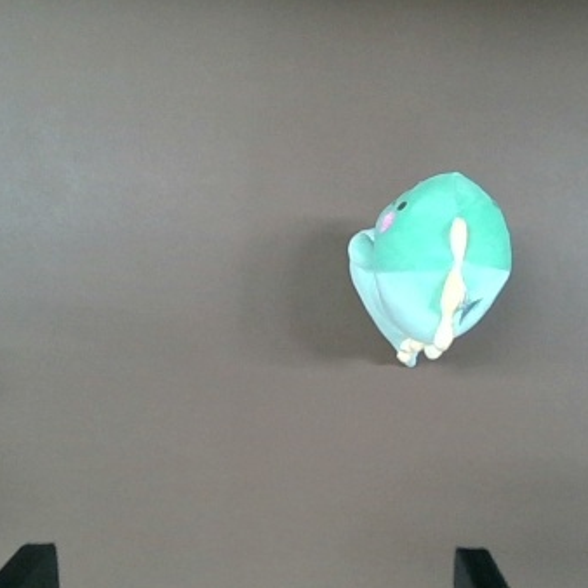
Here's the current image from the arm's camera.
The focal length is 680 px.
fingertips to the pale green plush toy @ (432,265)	0.34 meters
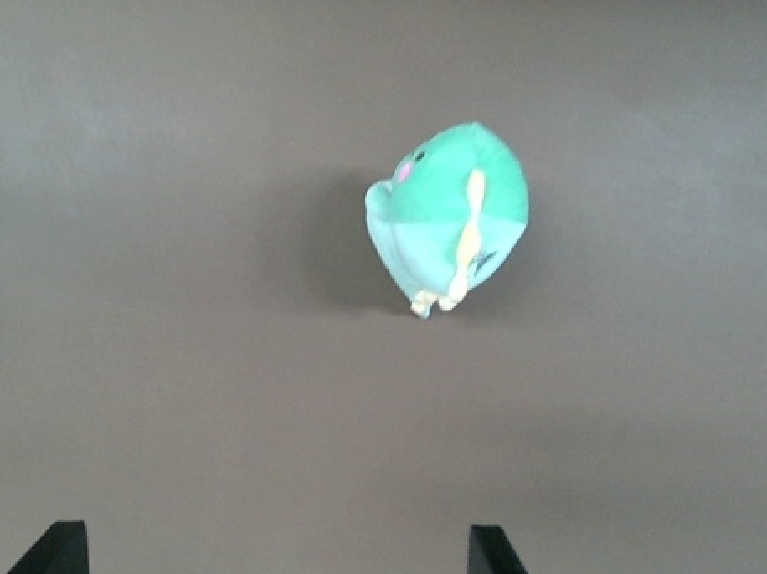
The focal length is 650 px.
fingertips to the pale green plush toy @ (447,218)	0.33 meters
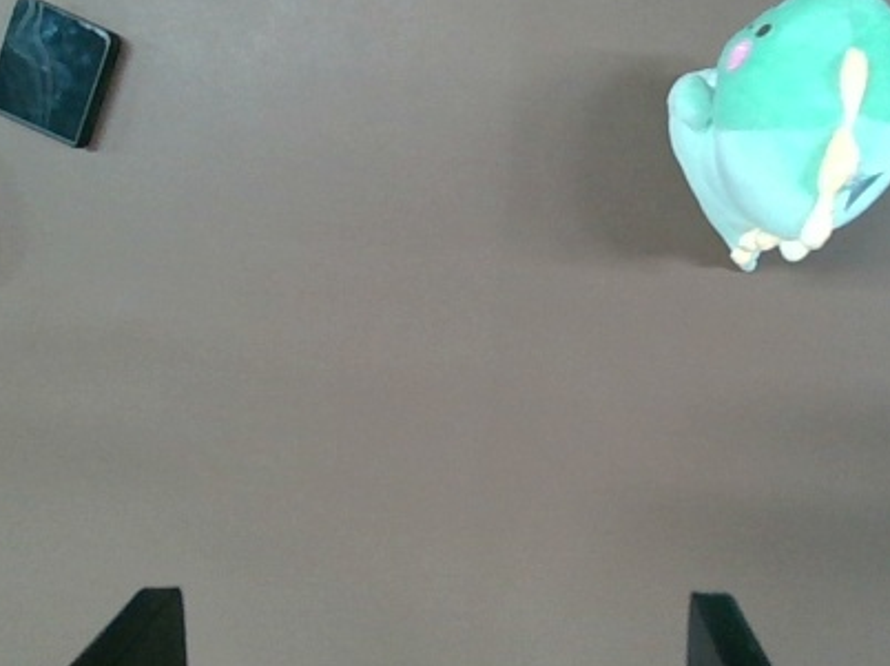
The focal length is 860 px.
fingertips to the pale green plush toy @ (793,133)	0.32 meters
